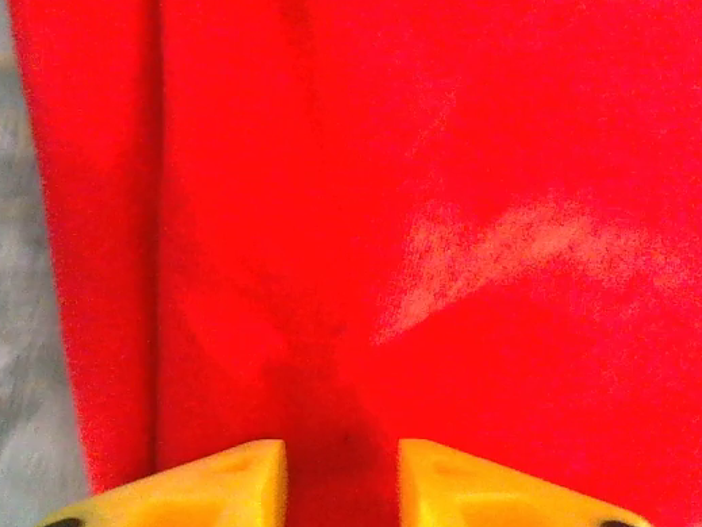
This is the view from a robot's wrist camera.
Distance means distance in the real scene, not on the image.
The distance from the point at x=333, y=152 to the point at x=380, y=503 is 6.7cm.
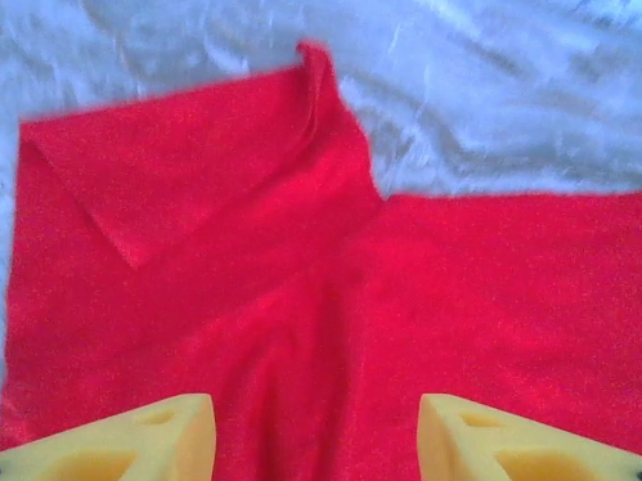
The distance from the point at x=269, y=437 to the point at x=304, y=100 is 18.0cm.
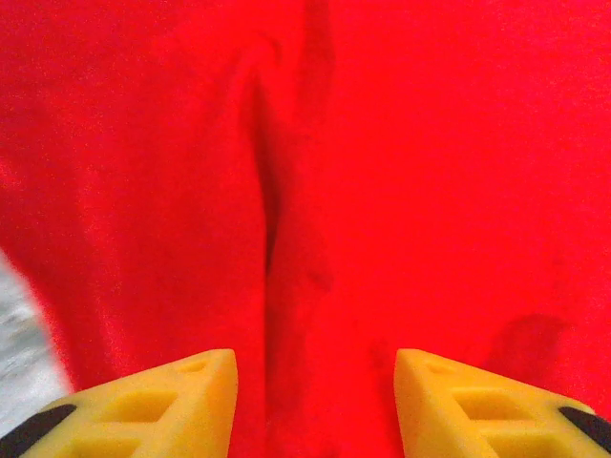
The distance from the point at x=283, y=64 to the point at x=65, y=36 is 8.7cm.
